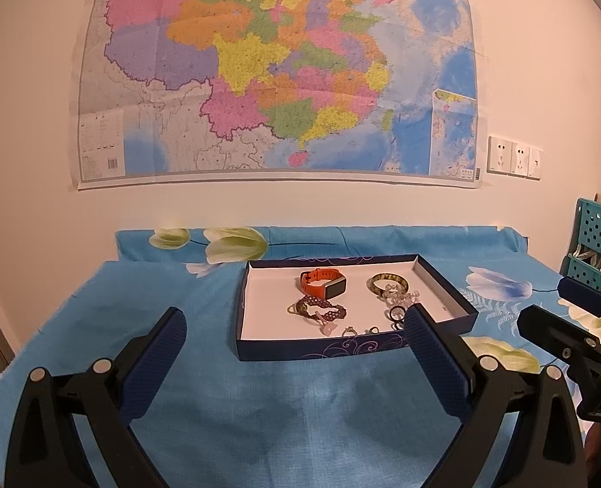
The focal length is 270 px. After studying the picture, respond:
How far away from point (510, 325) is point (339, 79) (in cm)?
50.0

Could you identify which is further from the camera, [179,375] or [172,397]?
[179,375]

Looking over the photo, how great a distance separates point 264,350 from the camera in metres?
0.261

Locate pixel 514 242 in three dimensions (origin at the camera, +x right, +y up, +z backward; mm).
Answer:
(586, -5, -569)

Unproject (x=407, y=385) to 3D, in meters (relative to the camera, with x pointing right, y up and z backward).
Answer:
(0.109, -0.145, -0.233)

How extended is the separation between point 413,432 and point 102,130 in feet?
2.266

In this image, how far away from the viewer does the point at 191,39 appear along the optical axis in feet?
1.215

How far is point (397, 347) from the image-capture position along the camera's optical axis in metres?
0.283

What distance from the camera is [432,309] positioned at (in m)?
0.349

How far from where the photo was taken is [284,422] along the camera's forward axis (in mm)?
197

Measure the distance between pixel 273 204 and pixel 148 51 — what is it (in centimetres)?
41.6

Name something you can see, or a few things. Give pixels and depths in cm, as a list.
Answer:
- tabletop [270,409]: 21.0 cm

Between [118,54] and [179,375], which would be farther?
[118,54]

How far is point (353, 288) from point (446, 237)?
0.975 feet

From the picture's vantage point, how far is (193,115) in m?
0.432

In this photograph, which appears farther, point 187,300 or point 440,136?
point 440,136

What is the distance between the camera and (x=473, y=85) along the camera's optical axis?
0.441 metres

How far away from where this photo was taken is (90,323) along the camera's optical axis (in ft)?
0.888
